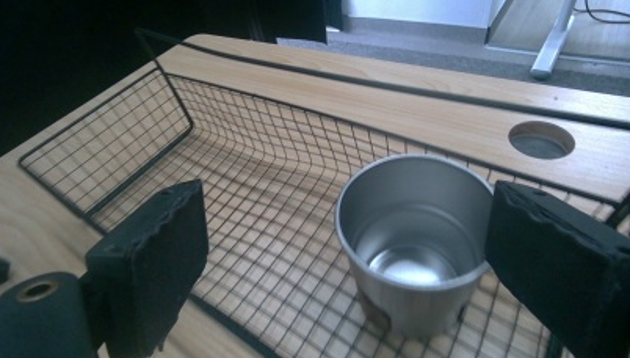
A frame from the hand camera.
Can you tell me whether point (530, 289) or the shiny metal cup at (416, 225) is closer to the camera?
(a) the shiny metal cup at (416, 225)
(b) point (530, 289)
(b)
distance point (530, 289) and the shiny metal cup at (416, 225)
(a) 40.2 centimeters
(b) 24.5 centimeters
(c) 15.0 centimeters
(c)
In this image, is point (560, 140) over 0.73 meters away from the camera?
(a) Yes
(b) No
(b)
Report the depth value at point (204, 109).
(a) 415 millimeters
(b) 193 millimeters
(a)
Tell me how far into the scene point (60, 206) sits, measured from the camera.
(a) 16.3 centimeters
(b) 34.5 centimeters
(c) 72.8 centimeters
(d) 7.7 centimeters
(b)
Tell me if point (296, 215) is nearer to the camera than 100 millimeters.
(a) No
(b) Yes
(a)
